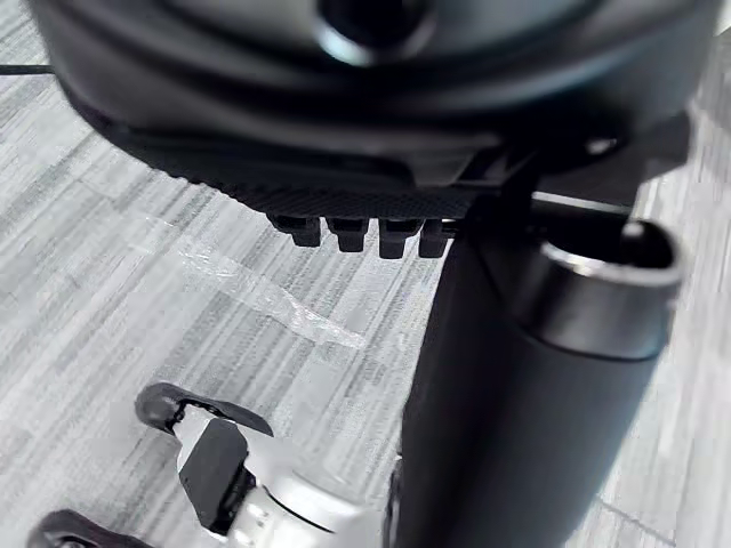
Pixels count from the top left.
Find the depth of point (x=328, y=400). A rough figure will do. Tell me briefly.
Point (x=328, y=400) lies at roughly 57 cm from the camera.
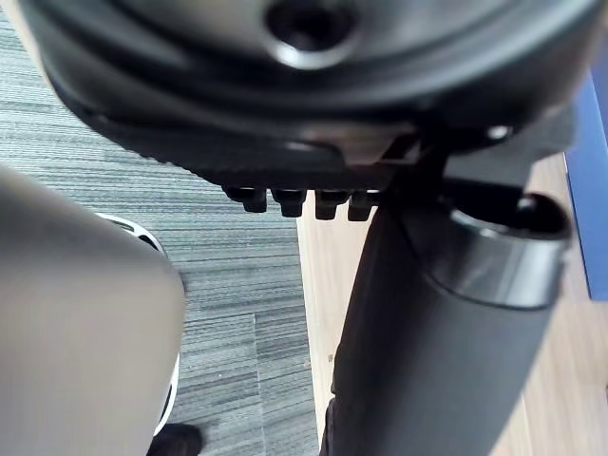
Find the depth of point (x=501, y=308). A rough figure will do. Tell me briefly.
Point (x=501, y=308) lies at roughly 4 cm from the camera.
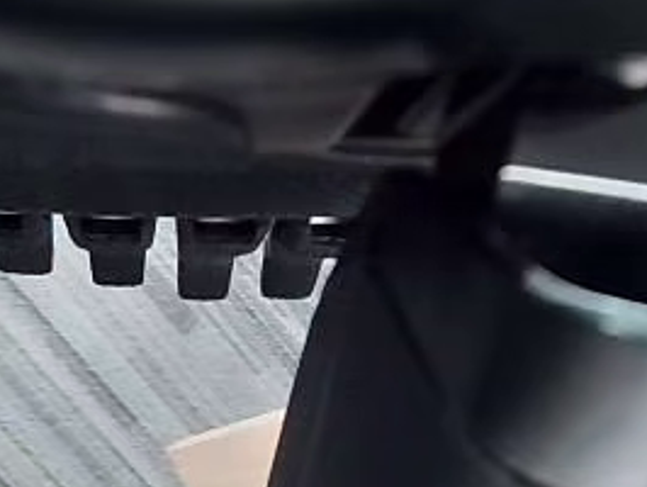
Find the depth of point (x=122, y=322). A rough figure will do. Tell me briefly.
Point (x=122, y=322) lies at roughly 64 cm from the camera.
